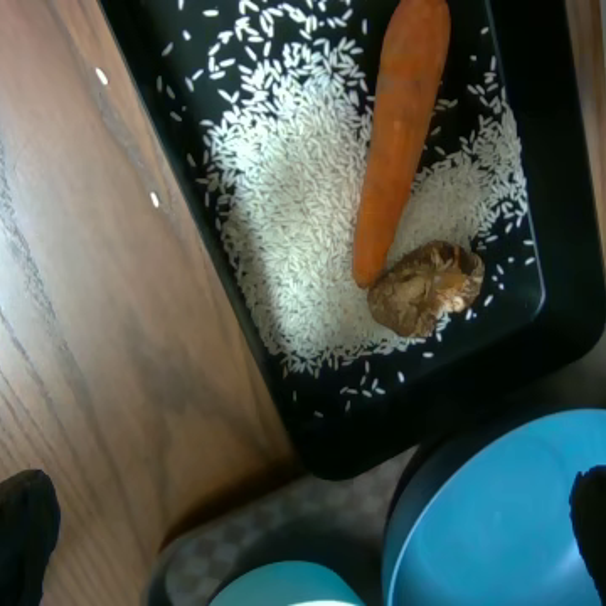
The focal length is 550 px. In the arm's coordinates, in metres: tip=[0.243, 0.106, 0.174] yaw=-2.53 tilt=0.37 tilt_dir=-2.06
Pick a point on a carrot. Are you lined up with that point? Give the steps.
Carrot: pixel (419, 27)
Where the gripper would land: (190, 268)
Gap right in the picture ≈ 0.099 m
Gap up in the picture ≈ 0.108 m
Picture right, in the arm's axes = (cos(yaw), sin(yaw)) = (cos(-2.53), sin(-2.53)) = (-0.819, -0.574)
Picture up, in the arm's axes = (-sin(yaw), cos(yaw)) = (0.574, -0.819)
Move = gap right × picture right + gap up × picture up = 0.099 × (-0.819, -0.574) + 0.108 × (0.574, -0.819) = (-0.019, -0.145) m
New position = tip + move = (0.243, 0.106) + (-0.019, -0.145) = (0.224, -0.039) m
Length of the move = √((-0.019)² + (-0.145)²) = 0.146 m
Lined up (within 0.02 m)? 0.146 ≥ 0.02, so no
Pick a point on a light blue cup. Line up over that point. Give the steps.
Light blue cup: pixel (281, 581)
Where the gripper would land: (190, 268)
Gap right in the picture ≈ 0.036 m
Gap up in the picture ≈ -0.173 m
Picture right, in the arm's axes = (cos(yaw), sin(yaw)) = (cos(-2.53), sin(-2.53)) = (-0.819, -0.574)
Picture up, in the arm's axes = (-sin(yaw), cos(yaw)) = (0.574, -0.819)
Move = gap right × picture right + gap up × picture up = 0.036 × (-0.819, -0.574) + (-0.173) × (0.574, -0.819) = (-0.129, 0.121) m
New position = tip + move = (0.243, 0.106) + (-0.129, 0.121) = (0.114, 0.227) m
Length of the move = √((-0.129)² + 0.121²) = 0.177 m
Lined up before moving (within 0.02 m)? 0.177 ≥ 0.02, so no
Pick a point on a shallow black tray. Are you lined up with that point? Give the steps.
Shallow black tray: pixel (502, 347)
Where the gripper would land: (190, 268)
Gap right in the picture ≈ 0.178 m
Gap up in the picture ≈ -0.058 m
Picture right, in the arm's axes = (cos(yaw), sin(yaw)) = (cos(-2.53), sin(-2.53)) = (-0.819, -0.574)
Picture up, in the arm's axes = (-sin(yaw), cos(yaw)) = (0.574, -0.819)
Move = gap right × picture right + gap up × picture up = 0.178 × (-0.819, -0.574) + (-0.058) × (0.574, -0.819) = (-0.179, -0.055) m
New position = tip + move = (0.243, 0.106) + (-0.179, -0.055) = (0.064, 0.051) m
Length of the move = √((-0.179)² + (-0.055)²) = 0.187 m
Lined up (within 0.02 m)? 0.187 ≥ 0.02, so no
